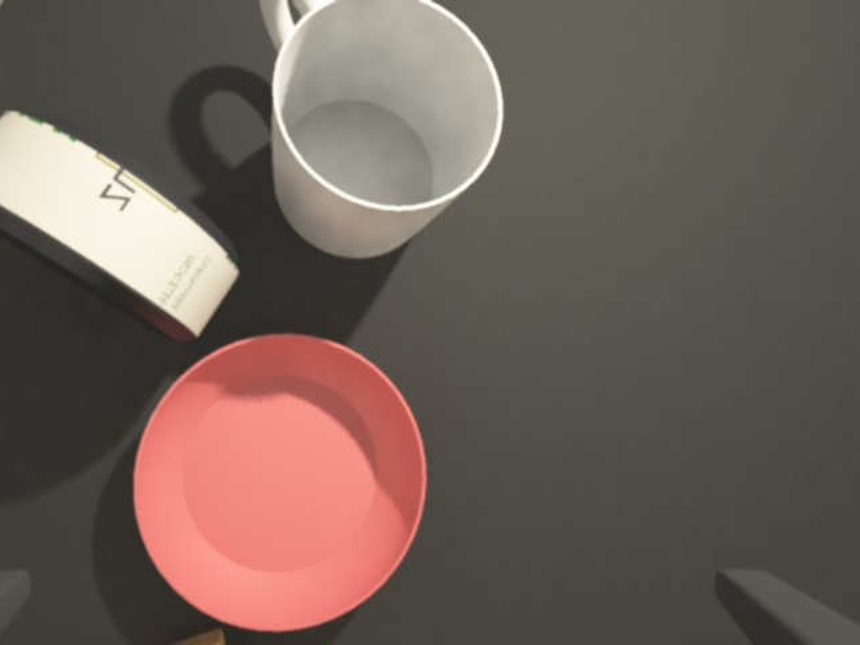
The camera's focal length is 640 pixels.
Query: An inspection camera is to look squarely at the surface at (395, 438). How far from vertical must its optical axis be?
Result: Roughly 55 degrees
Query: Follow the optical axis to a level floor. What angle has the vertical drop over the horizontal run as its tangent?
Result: Roughly 72 degrees
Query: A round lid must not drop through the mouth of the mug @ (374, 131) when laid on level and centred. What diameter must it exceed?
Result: Roughly 7.1 centimetres
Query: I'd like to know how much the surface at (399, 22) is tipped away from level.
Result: Roughly 89 degrees
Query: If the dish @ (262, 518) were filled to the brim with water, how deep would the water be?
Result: Roughly 2.3 centimetres
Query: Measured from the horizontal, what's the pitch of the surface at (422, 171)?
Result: Roughly 0 degrees
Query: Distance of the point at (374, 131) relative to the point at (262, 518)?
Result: Roughly 16.4 centimetres
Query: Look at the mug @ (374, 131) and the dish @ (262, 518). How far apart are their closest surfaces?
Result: Roughly 3.8 centimetres
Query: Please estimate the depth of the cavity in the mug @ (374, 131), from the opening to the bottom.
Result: Roughly 6.7 centimetres
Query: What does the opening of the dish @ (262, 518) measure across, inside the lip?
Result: Roughly 10.0 centimetres
